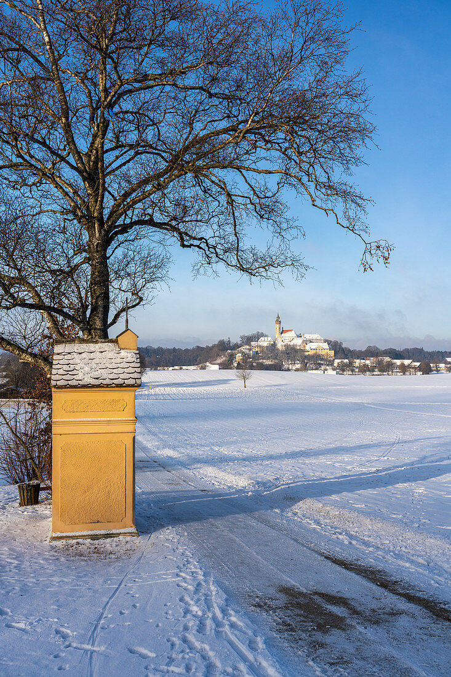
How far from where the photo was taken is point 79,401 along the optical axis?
798cm

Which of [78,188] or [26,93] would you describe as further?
[78,188]

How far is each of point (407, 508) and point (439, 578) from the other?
4.33 m

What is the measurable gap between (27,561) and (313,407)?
40.6 m

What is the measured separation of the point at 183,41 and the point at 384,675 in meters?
8.72

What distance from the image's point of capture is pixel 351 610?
545 centimetres

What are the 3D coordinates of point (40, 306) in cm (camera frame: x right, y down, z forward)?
(-306, -53, 809)

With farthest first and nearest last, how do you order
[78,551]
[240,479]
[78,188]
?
[240,479], [78,188], [78,551]

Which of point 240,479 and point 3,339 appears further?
point 240,479

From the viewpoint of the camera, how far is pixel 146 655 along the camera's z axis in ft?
14.3

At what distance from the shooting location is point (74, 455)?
26.0 ft

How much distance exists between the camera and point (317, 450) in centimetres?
2052

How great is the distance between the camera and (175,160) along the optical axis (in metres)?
8.16

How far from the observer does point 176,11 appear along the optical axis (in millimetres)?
7449

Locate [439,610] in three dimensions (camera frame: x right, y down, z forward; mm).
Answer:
(2413, 3070, 5516)

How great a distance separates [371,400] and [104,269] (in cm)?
4910

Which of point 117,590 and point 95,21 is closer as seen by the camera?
point 117,590

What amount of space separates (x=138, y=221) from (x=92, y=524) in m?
5.30

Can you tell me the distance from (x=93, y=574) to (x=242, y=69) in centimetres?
779

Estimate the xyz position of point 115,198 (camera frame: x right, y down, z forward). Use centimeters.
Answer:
(-208, -265, 923)

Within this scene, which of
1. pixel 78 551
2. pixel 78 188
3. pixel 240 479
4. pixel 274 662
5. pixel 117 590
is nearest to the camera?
pixel 274 662

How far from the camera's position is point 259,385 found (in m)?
71.6

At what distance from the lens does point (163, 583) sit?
6027mm
